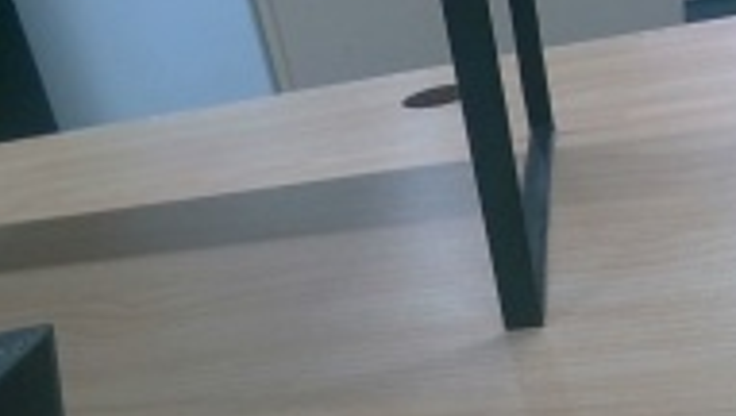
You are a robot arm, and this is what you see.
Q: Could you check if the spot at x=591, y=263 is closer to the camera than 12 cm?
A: No
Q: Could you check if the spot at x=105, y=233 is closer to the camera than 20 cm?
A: No
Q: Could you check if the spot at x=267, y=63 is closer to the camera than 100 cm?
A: No
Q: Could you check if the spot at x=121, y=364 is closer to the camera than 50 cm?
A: Yes
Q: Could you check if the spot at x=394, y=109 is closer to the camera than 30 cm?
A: No
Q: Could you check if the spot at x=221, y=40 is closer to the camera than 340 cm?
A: Yes
